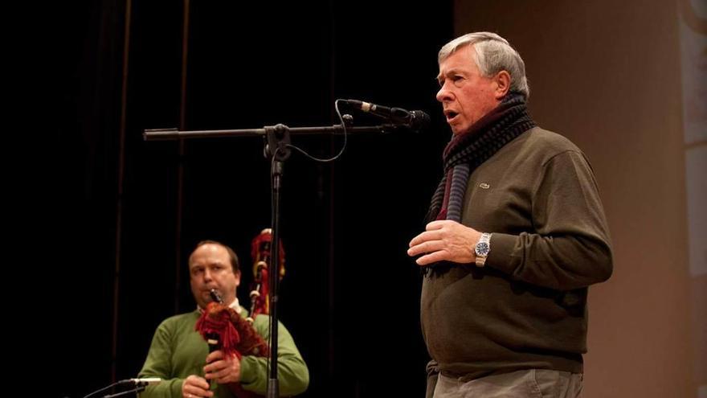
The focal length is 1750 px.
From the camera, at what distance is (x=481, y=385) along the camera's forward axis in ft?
13.1

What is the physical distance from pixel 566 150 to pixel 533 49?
14.0 ft

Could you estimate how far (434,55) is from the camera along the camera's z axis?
947cm

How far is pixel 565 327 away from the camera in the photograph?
4.03 metres

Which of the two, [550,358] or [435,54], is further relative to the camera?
[435,54]

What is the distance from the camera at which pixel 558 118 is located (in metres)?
7.96

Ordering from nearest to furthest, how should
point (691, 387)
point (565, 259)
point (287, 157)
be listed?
point (565, 259) < point (287, 157) < point (691, 387)

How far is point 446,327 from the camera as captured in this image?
4102mm

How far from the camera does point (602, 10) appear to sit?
25.2 ft

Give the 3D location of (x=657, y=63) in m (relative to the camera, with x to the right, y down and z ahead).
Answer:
(1.22, -0.55, 7.05)

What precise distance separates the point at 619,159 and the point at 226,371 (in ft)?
6.15

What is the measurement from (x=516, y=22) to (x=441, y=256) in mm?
4803

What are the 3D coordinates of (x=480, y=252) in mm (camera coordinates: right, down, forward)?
(285, 119, 3951)

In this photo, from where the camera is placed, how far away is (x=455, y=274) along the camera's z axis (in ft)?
13.6

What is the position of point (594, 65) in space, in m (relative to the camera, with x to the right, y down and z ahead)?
(1.05, -0.58, 7.66)

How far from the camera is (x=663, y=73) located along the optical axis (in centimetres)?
699

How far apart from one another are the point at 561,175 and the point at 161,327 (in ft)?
13.2

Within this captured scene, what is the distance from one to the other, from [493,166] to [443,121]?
511 cm

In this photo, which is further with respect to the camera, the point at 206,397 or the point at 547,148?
the point at 206,397

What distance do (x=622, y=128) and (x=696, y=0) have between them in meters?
0.73

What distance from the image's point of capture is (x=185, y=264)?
29.0ft

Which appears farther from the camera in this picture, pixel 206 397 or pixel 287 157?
pixel 206 397

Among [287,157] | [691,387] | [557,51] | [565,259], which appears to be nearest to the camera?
[565,259]
